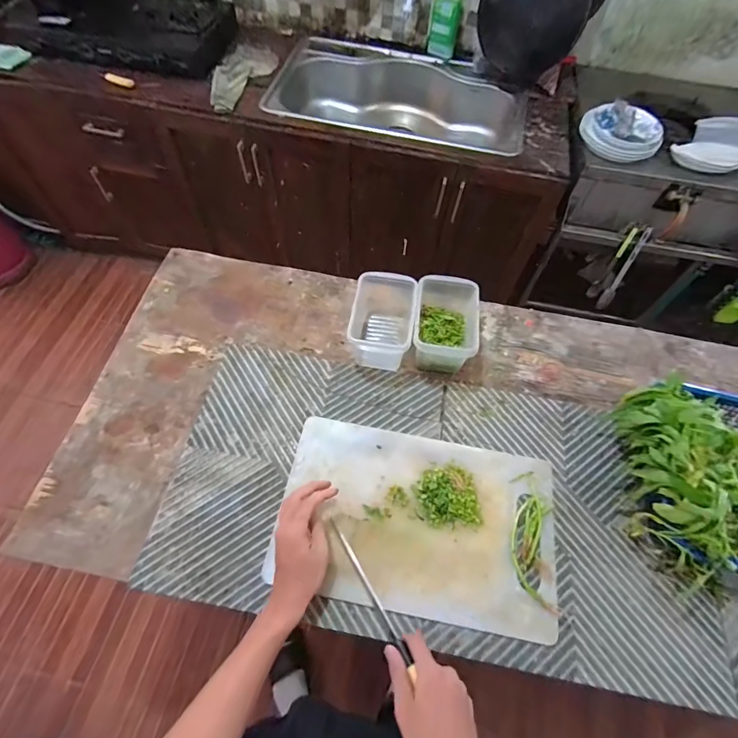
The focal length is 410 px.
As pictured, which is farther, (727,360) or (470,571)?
(727,360)

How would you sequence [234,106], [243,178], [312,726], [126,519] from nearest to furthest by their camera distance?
1. [312,726]
2. [126,519]
3. [234,106]
4. [243,178]

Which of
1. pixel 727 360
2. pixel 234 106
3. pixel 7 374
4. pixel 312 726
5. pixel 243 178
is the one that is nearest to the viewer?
pixel 312 726

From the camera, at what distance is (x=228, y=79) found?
136.6 cm

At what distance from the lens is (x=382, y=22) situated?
4.833ft

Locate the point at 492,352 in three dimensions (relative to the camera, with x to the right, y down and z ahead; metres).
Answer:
(0.230, -0.032, 0.764)

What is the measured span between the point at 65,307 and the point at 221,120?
121.8cm

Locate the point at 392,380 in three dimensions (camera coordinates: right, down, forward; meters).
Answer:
(0.040, 0.021, 0.721)

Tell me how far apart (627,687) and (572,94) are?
1600mm

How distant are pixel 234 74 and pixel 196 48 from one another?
0.151 m

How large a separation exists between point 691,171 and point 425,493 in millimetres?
1239

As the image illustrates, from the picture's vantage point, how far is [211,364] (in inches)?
28.66

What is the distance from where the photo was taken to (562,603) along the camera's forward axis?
0.554 meters

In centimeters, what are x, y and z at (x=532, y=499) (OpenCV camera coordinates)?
(24.5, 19.6, 61.6)

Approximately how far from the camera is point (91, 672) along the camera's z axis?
1241 mm

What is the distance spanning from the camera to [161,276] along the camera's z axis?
83.0cm

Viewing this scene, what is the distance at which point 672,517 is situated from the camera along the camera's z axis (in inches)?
20.65

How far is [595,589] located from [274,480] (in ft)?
1.578

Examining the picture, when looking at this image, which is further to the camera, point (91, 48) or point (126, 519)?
point (91, 48)

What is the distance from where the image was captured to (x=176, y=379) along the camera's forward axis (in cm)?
71.3

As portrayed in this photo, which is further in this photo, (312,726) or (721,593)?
(721,593)

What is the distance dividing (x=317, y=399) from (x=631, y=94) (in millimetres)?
1594

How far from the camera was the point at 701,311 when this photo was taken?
1394 mm
